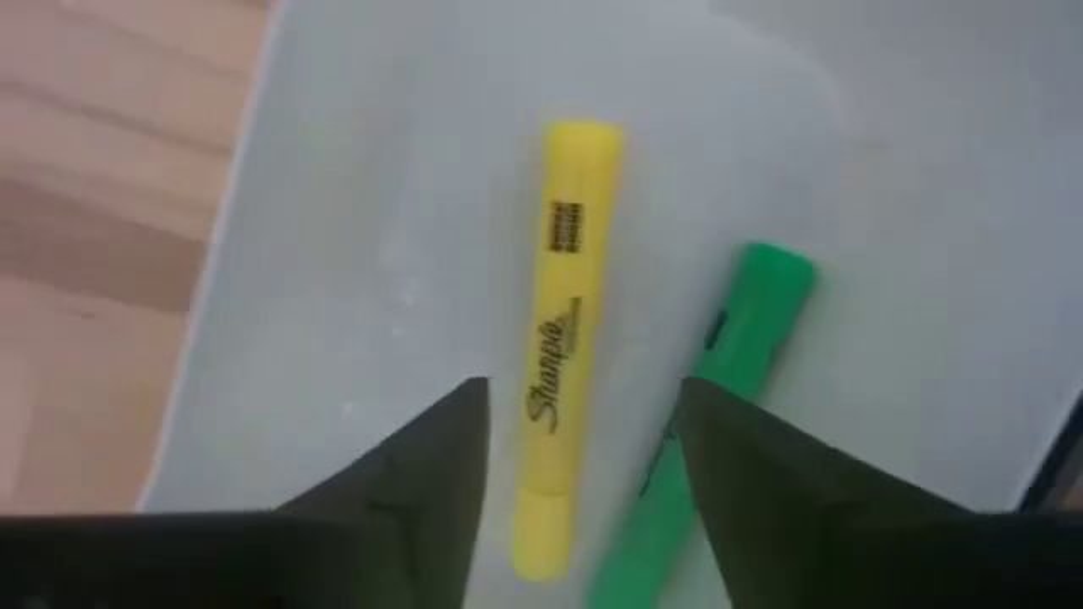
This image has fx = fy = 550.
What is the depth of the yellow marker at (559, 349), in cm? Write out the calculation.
Actual span ≈ 1.6 cm
Edges: (529, 346), (591, 354)
Span in the image = √((591 − 529)² + (354 − 346)²) = 63 px
Depth = focal length × actual span / span in the image = 550 × 1.6 / 63 = 14.0 cm
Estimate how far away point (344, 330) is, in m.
0.16
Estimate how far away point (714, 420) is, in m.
0.09
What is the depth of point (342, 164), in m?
0.15
